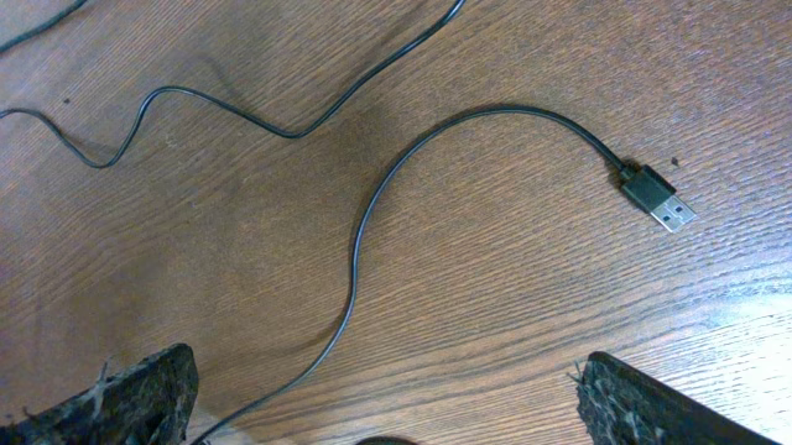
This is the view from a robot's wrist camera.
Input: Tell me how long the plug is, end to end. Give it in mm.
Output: 33 mm
